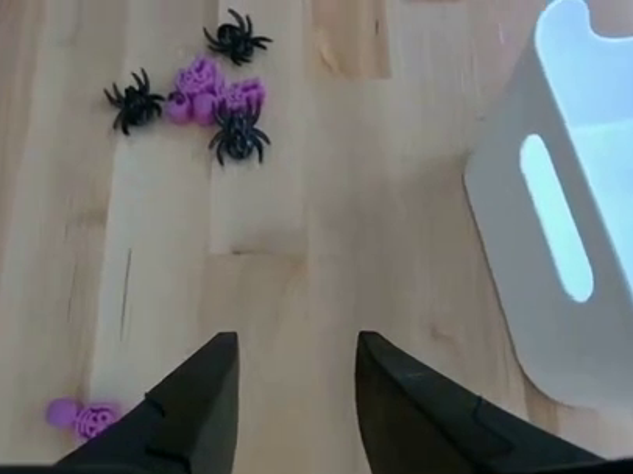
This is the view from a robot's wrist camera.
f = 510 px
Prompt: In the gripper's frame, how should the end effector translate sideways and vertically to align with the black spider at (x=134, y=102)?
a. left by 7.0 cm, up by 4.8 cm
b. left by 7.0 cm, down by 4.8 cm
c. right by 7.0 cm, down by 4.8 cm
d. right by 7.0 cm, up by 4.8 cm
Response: a. left by 7.0 cm, up by 4.8 cm

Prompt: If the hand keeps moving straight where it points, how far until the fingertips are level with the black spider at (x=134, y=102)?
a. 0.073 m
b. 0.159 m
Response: b. 0.159 m

